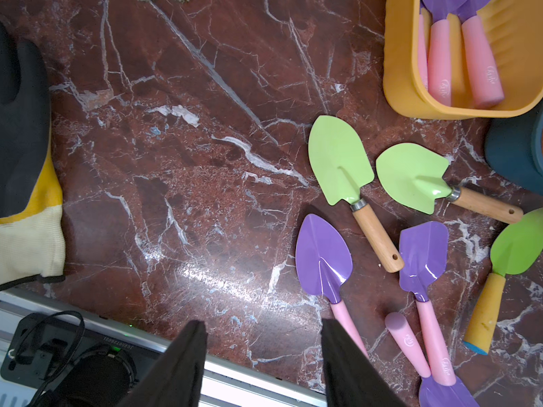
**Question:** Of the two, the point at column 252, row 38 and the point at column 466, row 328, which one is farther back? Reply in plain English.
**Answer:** Depth comparison of the point at column 252, row 38 and the point at column 466, row 328: the farther is the point at column 466, row 328.

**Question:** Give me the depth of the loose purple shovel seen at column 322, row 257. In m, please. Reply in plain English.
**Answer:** The loose purple shovel seen at column 322, row 257 is at a depth of 0.284 meters.

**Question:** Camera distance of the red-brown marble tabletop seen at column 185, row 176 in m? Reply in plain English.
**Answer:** Seen from the camera, the red-brown marble tabletop seen at column 185, row 176 lies at a depth of 0.255 meters.

